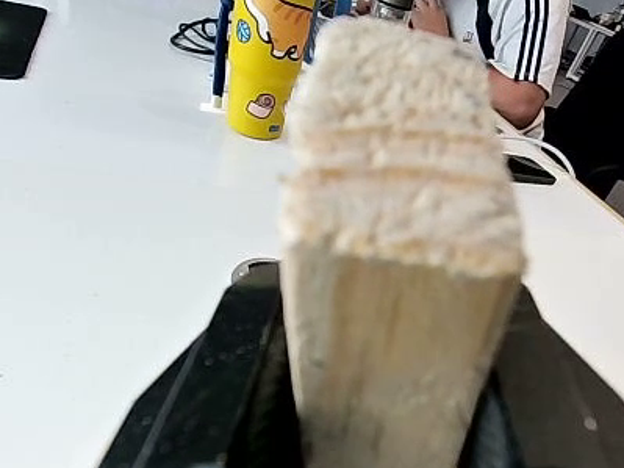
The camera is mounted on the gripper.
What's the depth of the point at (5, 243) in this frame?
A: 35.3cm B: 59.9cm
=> A
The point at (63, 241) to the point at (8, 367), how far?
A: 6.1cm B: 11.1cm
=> B
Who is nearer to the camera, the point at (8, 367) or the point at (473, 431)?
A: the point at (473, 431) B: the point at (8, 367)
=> A
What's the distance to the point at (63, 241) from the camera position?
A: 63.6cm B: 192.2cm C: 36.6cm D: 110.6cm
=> C
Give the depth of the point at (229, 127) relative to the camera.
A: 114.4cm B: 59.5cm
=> B
